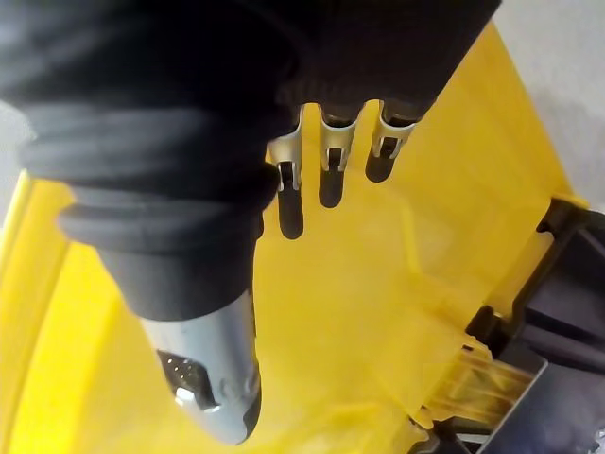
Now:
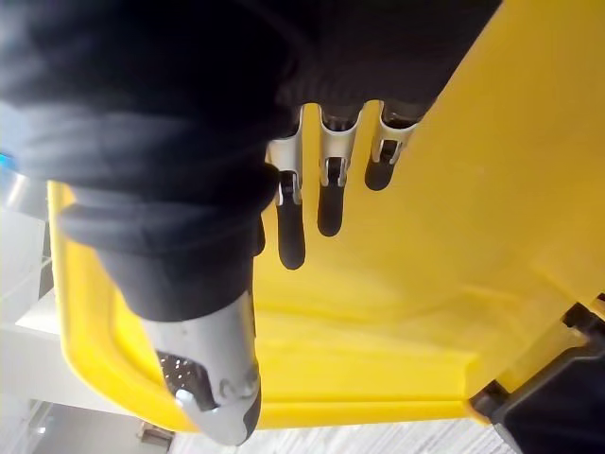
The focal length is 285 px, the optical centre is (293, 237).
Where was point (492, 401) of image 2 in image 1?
out of view
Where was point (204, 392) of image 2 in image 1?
on the gripper
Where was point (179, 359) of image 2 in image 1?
on the gripper
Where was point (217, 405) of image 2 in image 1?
on the gripper
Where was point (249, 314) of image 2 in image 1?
on the gripper
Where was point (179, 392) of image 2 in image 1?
on the gripper
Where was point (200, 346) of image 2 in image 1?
on the gripper
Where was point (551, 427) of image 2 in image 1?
out of view
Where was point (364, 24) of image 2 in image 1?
on the gripper
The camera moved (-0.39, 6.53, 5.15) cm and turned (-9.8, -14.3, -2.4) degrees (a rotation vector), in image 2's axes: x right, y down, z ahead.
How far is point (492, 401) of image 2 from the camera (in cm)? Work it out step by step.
Match in image 1: out of view, so can't triangulate
Depth by eye ≈ 27.6 cm
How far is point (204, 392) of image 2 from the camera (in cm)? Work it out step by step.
Match in image 1: it moves with the camera, so can't triangulate
Depth by eye ≈ 7.8 cm
